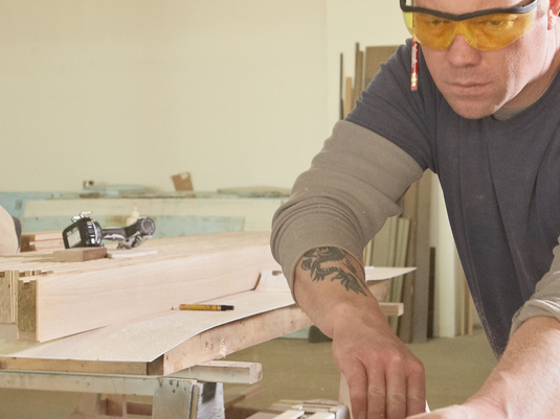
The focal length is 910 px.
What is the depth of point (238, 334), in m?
2.17
